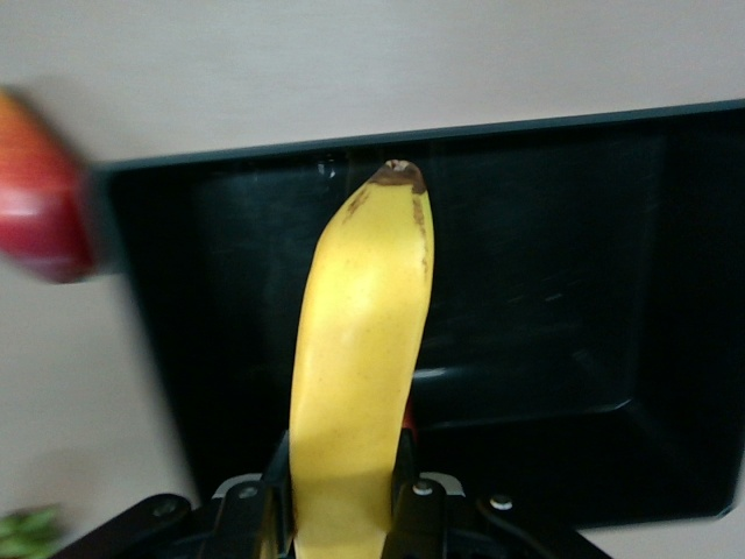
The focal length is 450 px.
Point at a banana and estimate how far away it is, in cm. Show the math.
Location: (368, 288)
Edge pixels: (296, 350), (412, 370)
Size in the image = √((412 - 296)² + (370 - 350)²) = 118 px
Physical size ≈ 3.3 cm
Distance from the camera = focal length · physical size / size in the image = 450 · 3.3 / 118 = 12.6 cm
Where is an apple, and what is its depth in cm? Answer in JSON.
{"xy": [42, 177], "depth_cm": 24.2}
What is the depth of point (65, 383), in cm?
33.6
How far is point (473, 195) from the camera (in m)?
0.297
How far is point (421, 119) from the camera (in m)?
0.280
